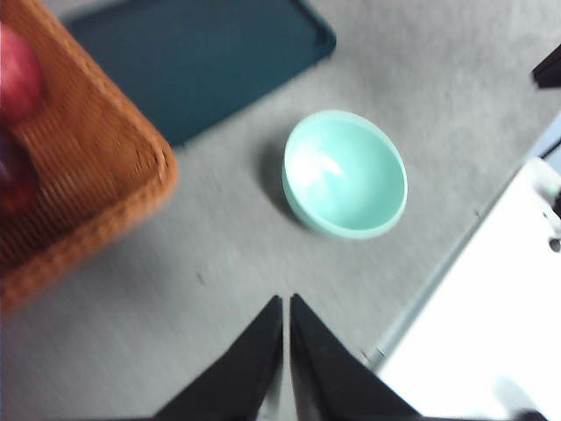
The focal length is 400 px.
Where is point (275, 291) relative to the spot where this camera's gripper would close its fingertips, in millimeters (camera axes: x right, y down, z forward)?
(-11, 42, 230)

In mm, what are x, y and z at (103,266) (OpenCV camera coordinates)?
(-146, 44, 318)

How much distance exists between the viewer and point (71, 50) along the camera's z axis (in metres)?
0.305

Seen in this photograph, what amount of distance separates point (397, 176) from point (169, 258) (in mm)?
224

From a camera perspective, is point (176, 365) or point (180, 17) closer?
point (176, 365)

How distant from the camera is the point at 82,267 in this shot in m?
0.313

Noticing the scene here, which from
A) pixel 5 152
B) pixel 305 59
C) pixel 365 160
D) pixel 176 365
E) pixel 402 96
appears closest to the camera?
pixel 5 152

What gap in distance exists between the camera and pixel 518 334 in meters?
0.410

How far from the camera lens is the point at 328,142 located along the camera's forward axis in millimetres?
413

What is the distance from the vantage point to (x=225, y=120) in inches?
15.83

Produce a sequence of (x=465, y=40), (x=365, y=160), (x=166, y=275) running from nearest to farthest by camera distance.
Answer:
(x=166, y=275), (x=365, y=160), (x=465, y=40)

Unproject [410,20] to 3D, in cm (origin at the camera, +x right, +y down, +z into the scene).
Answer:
(17.0, -26.2, 55.0)

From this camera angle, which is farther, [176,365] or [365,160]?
[365,160]

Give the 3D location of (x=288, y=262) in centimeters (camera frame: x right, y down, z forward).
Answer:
(0.1, 4.8, 36.8)

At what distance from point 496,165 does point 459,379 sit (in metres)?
0.268

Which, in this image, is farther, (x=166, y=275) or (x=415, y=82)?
(x=415, y=82)

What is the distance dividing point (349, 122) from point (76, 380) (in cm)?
31.6

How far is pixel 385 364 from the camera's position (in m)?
0.357

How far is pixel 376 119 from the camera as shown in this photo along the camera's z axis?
0.467 meters

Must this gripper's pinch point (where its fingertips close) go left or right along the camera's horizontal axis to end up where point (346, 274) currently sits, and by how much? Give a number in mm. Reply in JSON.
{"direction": "right", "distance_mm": 56}

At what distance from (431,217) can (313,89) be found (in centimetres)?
19.5

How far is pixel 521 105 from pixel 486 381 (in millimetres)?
384

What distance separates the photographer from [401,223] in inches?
16.67

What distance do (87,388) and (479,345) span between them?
1.141 feet

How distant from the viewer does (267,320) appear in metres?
0.103

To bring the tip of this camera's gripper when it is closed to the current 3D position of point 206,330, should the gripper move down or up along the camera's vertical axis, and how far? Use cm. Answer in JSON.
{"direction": "down", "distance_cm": 6.7}

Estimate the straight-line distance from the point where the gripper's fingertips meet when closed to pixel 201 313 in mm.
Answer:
223
